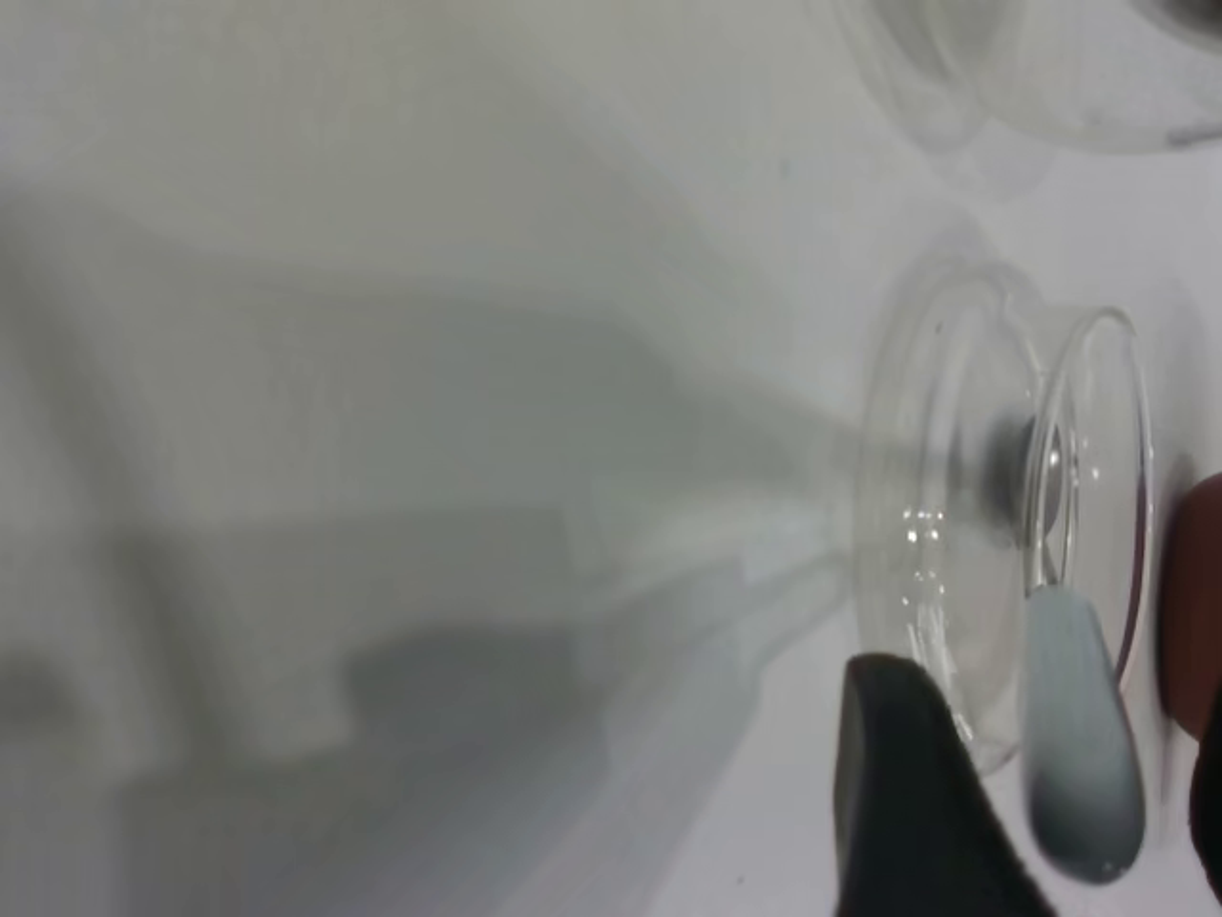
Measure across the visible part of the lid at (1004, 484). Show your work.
Real size ≈ 9.7 cm
Endpoints: (987, 771), (1018, 273)
Size in pixels = √((1018 - 987)² + (771 - 273)²) = 499 px
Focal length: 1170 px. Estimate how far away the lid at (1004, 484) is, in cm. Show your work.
Distance = focal length × real size / size in pixels = 1170 × 9.7 / 499 = 22.7 cm
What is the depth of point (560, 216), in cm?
11.6
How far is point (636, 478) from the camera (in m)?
0.128
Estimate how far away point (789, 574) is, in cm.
15.8
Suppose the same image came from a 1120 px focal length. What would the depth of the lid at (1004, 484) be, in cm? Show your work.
Distance = focal length × real size / size in pixels = 1120 × 9.7 / 499 = 21.8 cm
